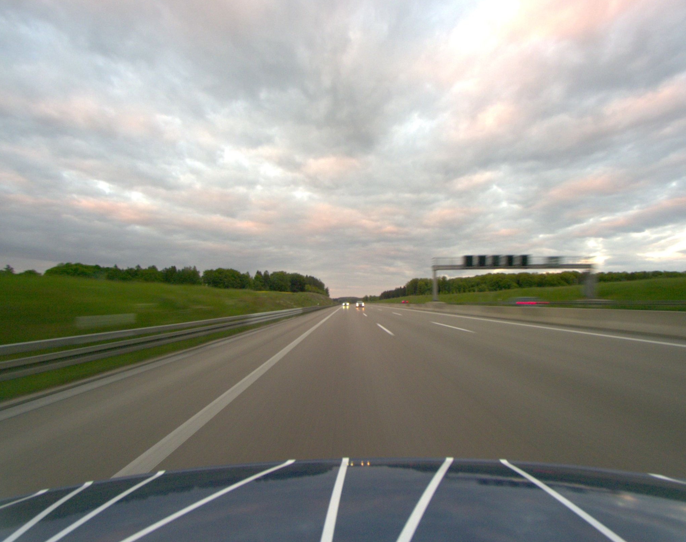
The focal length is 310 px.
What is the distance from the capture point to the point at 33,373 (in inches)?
204

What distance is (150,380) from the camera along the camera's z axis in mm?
6764

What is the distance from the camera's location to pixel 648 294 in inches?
1325

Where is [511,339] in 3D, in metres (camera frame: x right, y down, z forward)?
(6.21, 2.53, 11.05)

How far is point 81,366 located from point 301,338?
27.7 ft

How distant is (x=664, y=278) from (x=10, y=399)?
52.3 m

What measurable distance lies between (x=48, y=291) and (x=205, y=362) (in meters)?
8.44

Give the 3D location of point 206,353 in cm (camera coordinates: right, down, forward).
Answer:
(-468, 286, 1036)

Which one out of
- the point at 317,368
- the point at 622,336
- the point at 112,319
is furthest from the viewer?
the point at 112,319

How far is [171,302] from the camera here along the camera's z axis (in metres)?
18.4

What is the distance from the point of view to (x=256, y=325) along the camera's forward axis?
60.9 feet

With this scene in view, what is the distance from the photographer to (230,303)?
26414 millimetres

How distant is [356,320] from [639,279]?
38365 millimetres

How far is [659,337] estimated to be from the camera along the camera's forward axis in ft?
31.9

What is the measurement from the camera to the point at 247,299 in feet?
111

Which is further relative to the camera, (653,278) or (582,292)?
(582,292)

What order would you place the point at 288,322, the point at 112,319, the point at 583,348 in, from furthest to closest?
the point at 288,322, the point at 112,319, the point at 583,348

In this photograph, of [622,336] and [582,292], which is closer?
[622,336]

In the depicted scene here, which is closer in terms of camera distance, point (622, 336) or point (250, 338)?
point (622, 336)

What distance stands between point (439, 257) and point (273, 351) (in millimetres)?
33518

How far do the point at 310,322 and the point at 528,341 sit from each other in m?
16.8

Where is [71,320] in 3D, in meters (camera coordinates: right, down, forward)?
(-9.95, 1.85, 11.23)

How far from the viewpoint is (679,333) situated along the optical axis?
9257 millimetres
